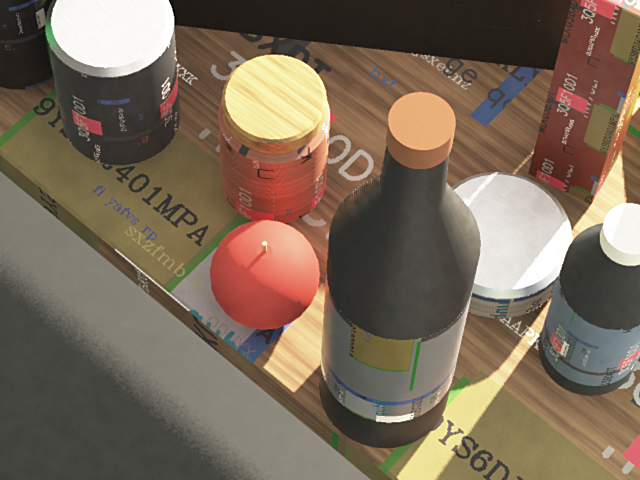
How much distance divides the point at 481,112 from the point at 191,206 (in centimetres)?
19.4

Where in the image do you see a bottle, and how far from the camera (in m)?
[398,285], 0.911 m

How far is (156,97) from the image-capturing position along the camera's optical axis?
1.112 metres

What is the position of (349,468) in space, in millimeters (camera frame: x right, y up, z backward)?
(30, -234, -1929)

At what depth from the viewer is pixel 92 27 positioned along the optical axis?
108.2 cm

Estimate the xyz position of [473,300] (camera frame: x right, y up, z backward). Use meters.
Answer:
(0.090, -0.036, -1.106)

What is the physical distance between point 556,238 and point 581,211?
2.20 inches

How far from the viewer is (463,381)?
1106mm

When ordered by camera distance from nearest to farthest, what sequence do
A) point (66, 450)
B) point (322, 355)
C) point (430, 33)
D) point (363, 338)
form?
1. point (363, 338)
2. point (322, 355)
3. point (430, 33)
4. point (66, 450)

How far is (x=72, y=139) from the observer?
1159 mm

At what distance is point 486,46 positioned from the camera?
1.193m

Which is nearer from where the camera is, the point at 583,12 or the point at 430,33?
the point at 583,12

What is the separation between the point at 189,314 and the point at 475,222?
0.821 ft

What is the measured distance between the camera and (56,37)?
3.538 feet

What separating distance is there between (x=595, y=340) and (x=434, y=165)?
0.235 m

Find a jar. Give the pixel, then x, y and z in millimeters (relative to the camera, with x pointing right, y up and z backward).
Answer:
(273, 139), at (-26, 57, -1063)

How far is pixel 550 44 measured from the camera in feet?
3.879

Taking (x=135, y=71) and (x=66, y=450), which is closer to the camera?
(x=135, y=71)

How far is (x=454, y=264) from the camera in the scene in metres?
0.914
